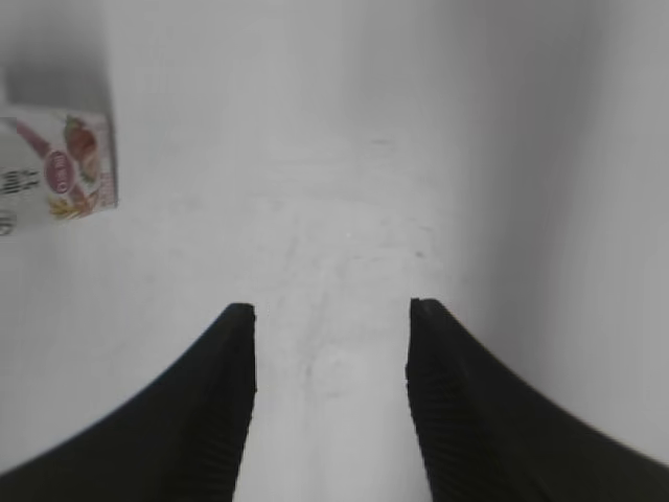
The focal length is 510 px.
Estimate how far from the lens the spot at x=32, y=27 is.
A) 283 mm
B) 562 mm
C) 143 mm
A)
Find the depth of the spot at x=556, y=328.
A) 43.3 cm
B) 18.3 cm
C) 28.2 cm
C)
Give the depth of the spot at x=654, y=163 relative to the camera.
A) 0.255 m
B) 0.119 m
A)
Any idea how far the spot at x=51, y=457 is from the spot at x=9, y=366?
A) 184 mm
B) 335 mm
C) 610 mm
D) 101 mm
B)
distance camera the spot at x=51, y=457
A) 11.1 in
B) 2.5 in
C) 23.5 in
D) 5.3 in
B)
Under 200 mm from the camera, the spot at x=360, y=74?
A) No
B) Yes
A)
